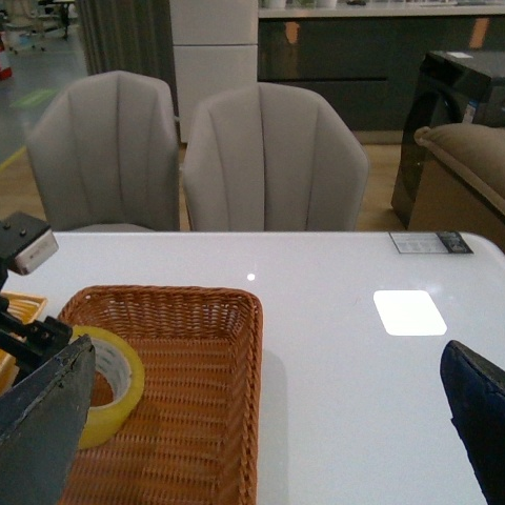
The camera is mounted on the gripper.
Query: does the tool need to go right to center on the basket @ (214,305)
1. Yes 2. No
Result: 2
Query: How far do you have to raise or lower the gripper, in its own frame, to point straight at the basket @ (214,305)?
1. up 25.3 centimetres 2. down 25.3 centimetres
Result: 2
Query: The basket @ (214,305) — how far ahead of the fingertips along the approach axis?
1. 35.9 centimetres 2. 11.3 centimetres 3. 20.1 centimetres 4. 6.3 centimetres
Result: 1
